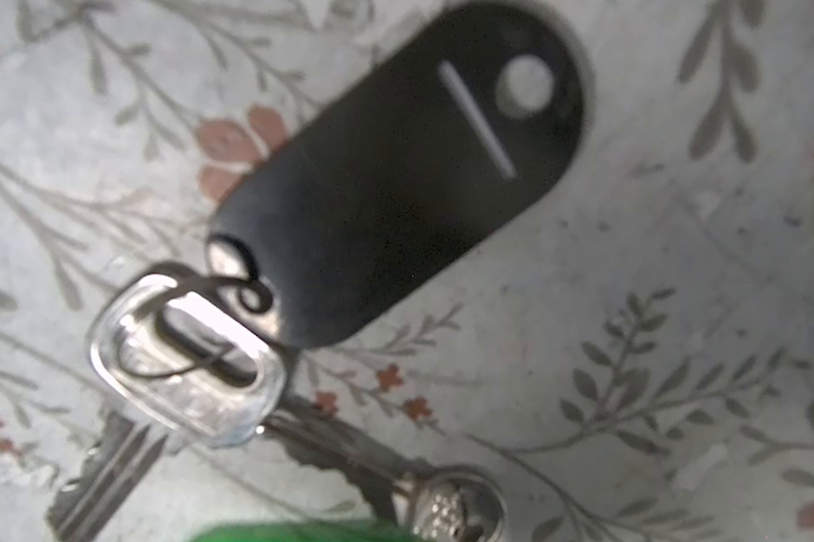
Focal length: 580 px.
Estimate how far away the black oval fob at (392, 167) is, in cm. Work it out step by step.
True span: about 2.2 cm
Edge pixels: (337, 99), (463, 254)
Apparent span = sqrt((463 - 337)^2 + (254 - 99)^2) = 200 px
Depth = focal length * true span / apparent span = 580 * 2.2 / 200 = 6.4 cm
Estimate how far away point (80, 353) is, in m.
0.080
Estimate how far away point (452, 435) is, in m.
0.088
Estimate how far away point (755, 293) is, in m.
0.079
